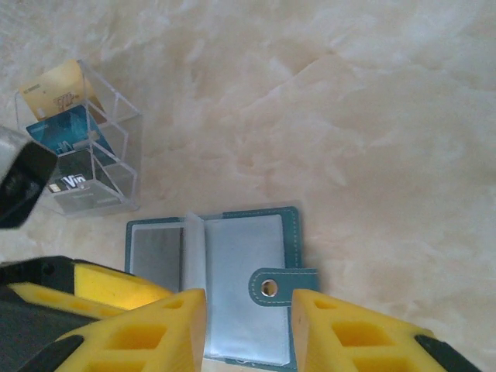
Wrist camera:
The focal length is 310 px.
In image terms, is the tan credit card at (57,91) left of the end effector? Yes
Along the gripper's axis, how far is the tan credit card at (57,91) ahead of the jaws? ~211 mm
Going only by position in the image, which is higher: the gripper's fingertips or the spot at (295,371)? The gripper's fingertips
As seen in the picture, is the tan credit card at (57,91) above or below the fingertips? Above
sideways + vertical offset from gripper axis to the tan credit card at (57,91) 168 mm to the left, 35 mm up
